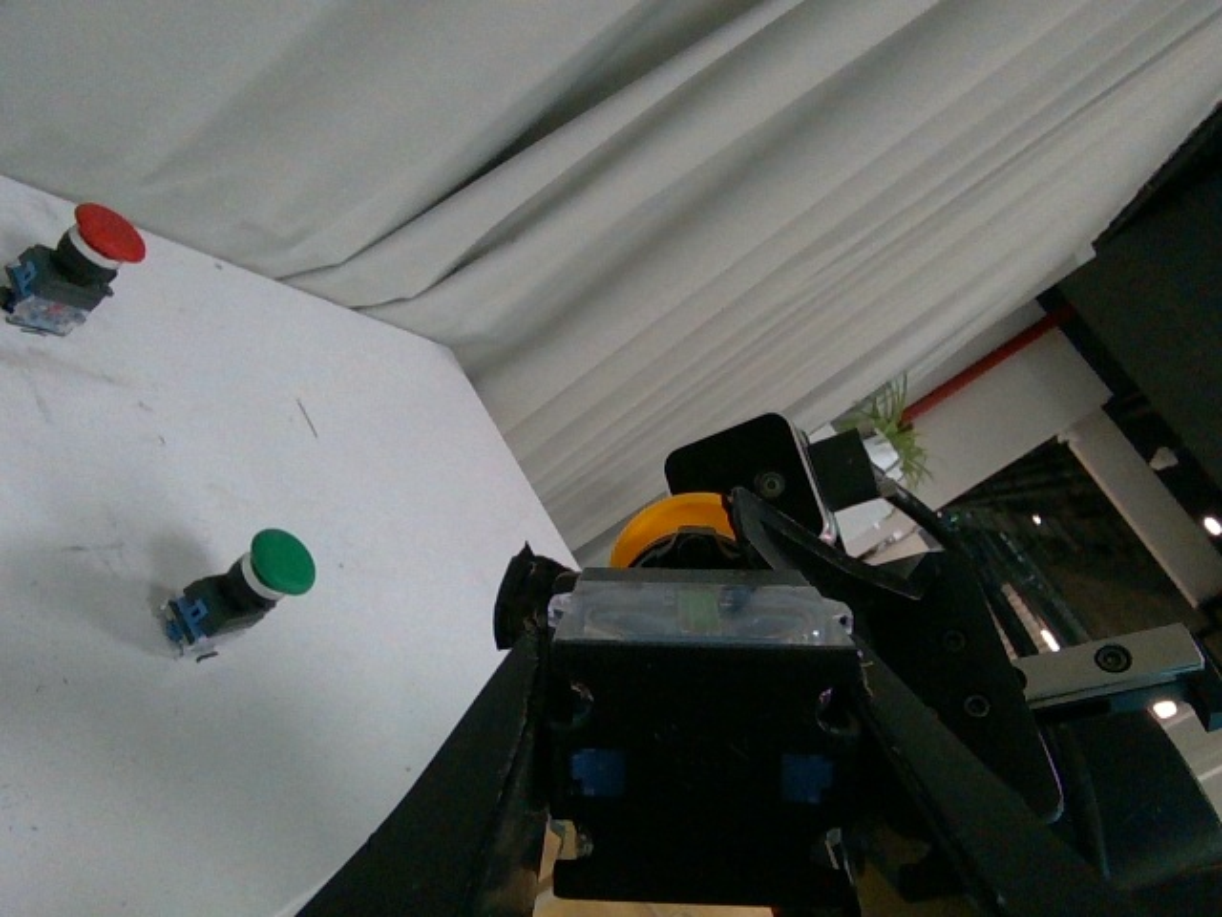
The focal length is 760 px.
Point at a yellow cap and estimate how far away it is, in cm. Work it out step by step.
Location: (690, 511)
Opposite edges: (618, 539), (725, 512)
Apparent size = √((725 − 618)² + (539 − 512)²) = 110 px
Real size ≈ 2.3 cm
Distance from the camera = focal length × real size ÷ apparent size = 760 × 2.3 ÷ 110 = 15.9 cm
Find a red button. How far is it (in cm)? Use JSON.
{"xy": [107, 234], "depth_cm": 41.0}
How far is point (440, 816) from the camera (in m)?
0.066
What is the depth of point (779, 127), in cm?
86.4
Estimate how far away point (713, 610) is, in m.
0.088
